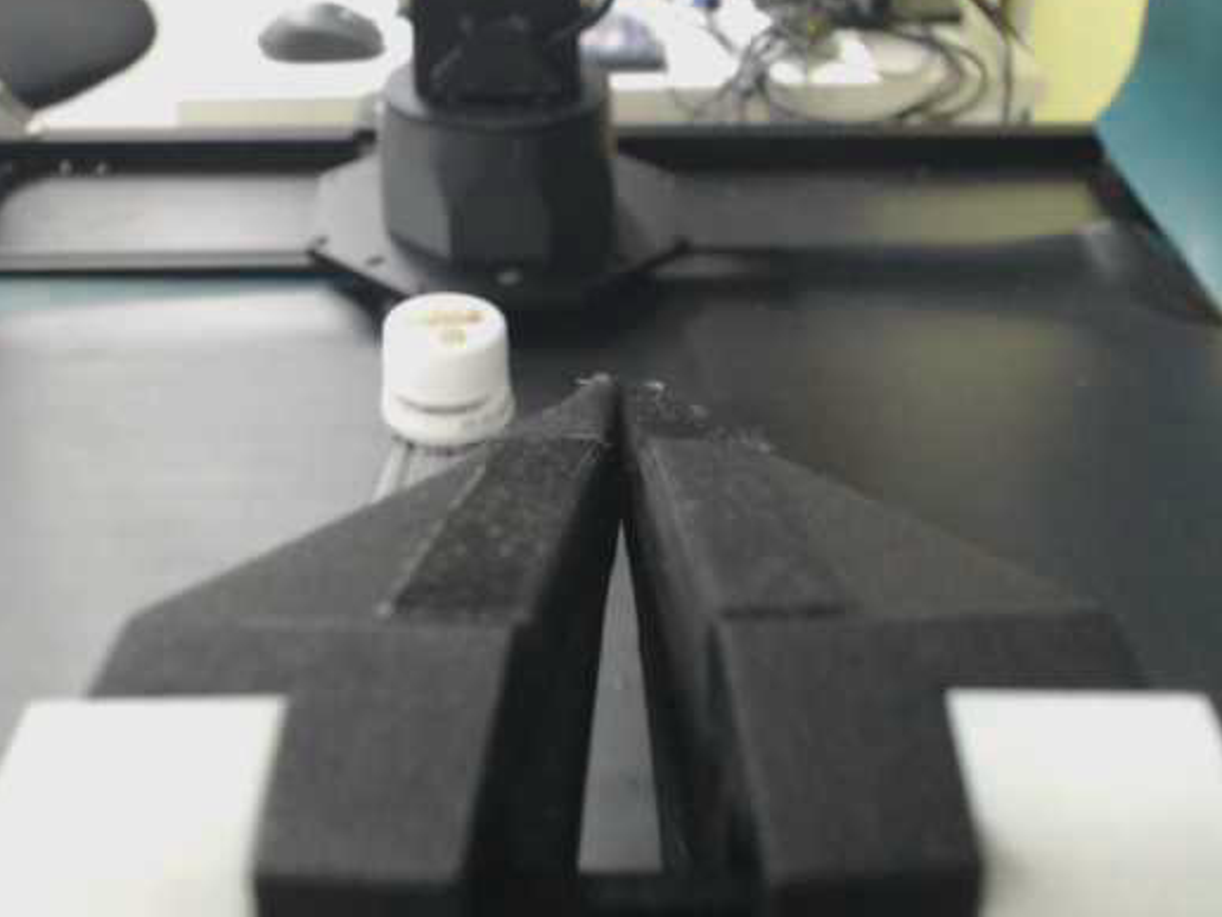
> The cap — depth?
Close to 37.9 cm.
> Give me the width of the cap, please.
Roughly 3.2 cm.
